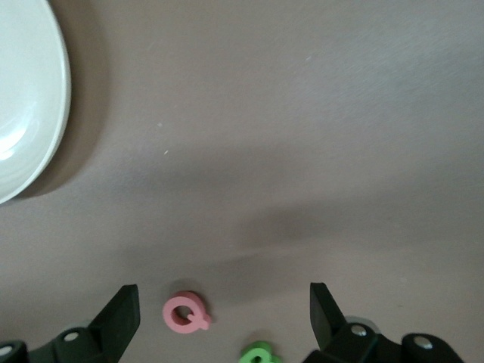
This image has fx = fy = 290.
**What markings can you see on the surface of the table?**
The table is mostly plain, with a few tiny pale specks.

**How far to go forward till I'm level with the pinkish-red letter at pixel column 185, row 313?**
2.7 inches in the pointing direction.

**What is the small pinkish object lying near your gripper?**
A letter Q

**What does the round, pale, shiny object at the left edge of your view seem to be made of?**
It seems to be made of glazed ceramic or a glossy plastic.

